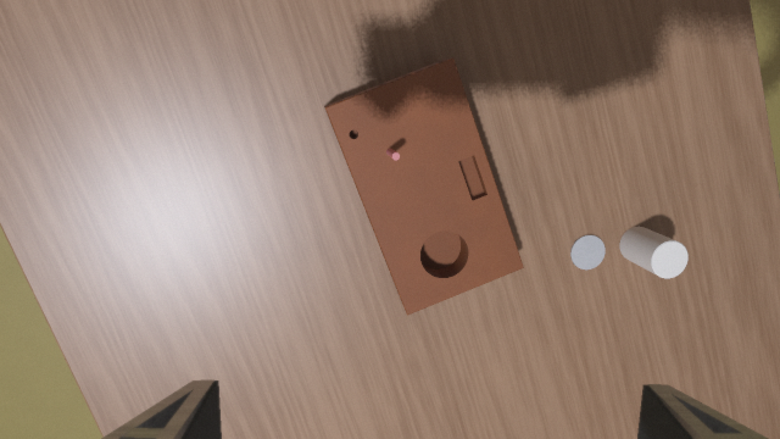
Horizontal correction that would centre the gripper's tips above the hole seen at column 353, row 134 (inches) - 1.6 inches
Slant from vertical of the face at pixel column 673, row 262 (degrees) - 90°
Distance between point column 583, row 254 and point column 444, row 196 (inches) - 4.7 inches
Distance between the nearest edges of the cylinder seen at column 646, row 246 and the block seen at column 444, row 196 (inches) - 3.2 inches
